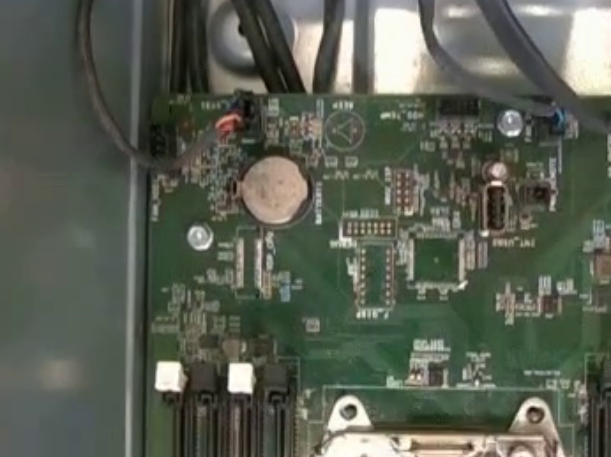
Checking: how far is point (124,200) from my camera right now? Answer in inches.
Close to 8.4 in.
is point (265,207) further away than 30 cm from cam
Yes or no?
no
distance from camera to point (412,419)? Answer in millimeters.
Estimated at 208 mm.
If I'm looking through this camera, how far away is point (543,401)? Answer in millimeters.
Roughly 202 mm.
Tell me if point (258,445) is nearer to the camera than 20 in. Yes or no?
yes
